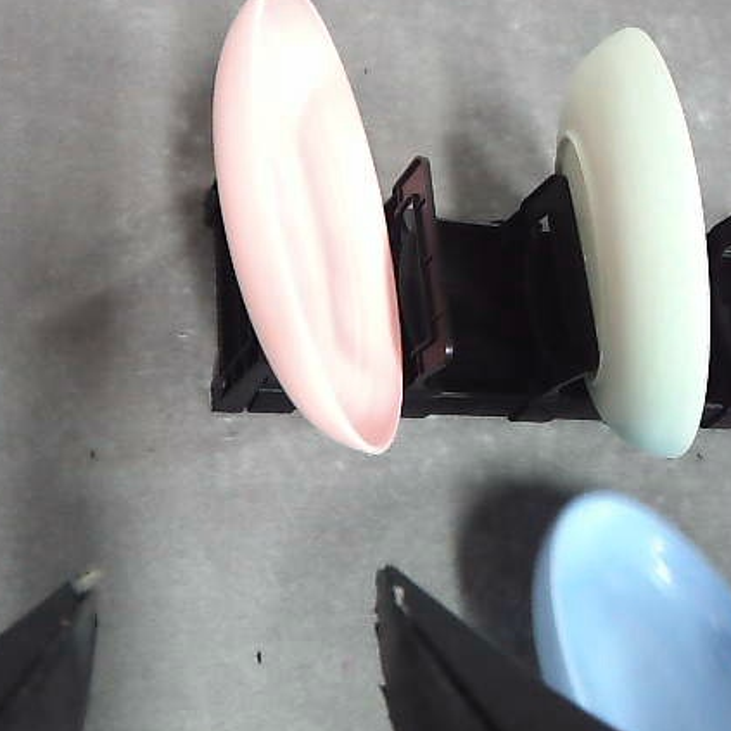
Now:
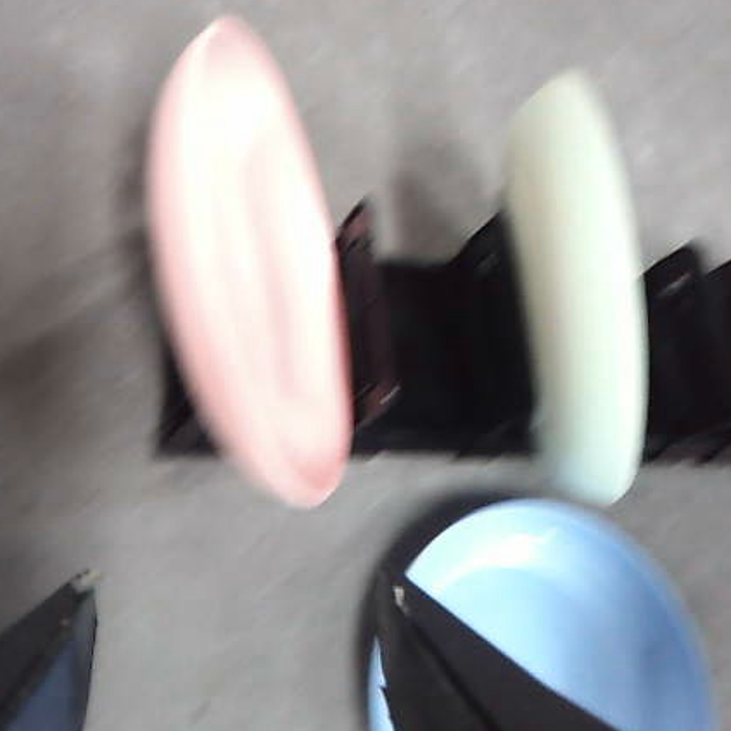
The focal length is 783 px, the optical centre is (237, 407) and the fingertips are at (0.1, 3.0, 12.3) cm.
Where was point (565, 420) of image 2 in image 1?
[628, 375]
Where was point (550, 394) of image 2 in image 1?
[612, 350]
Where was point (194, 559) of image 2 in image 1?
[253, 511]
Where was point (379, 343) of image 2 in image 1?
[435, 301]
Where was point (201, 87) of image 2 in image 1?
[260, 47]
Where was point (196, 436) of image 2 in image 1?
[253, 391]
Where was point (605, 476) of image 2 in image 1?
[666, 435]
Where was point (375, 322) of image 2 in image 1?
[432, 280]
